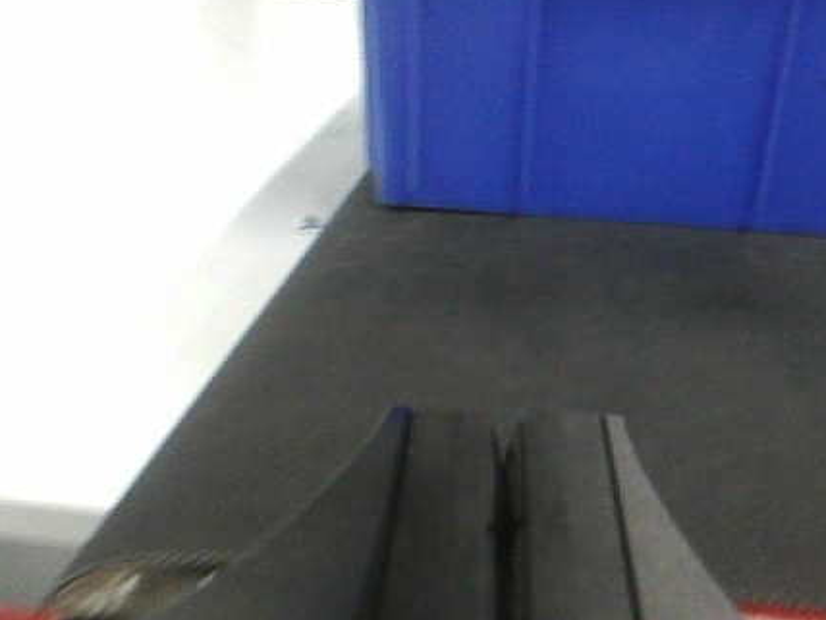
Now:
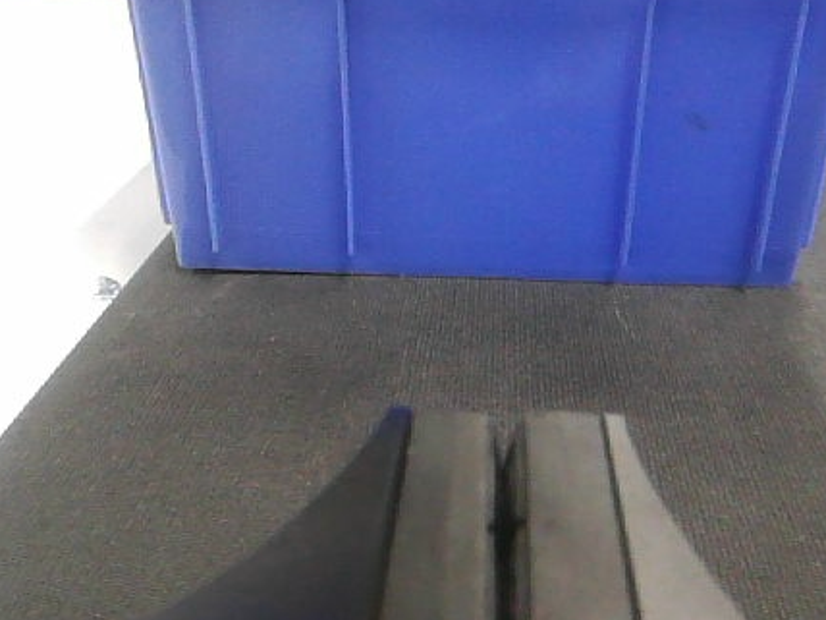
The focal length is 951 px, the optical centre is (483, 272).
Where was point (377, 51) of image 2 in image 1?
[562, 23]
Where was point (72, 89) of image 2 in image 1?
[252, 66]
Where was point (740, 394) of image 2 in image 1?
out of view
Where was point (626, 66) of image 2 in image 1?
[773, 40]
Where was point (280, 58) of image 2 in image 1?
[482, 28]
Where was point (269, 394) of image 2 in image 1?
[469, 296]
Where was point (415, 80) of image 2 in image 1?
[592, 48]
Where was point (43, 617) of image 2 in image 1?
[330, 426]
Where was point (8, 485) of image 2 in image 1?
[283, 345]
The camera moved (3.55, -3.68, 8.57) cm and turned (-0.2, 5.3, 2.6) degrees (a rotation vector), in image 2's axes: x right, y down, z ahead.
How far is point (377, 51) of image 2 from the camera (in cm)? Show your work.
Same point in image 1: (562, 23)
Lens distortion: small
Corrected for the turn = (562, 23) rotated by (0.2, -5.3, -2.6) degrees = (462, 19)
Shift in x = 462 - 377 = 85 px
Pixels from centre = 462 - 483 = -21 px
Depth = (focal length × move right - pixels from centre × move ahead) / shift = (951 × 3.55 - (-21) × 8.57) / 85 = (3376.05 - (-179.97)) / 85 = 3556.02 / 85 = 41.8 cm
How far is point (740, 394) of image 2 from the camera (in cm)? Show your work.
Same point in image 1: out of view, so can't triangulate
Estimated depth ≈ 38.8 cm
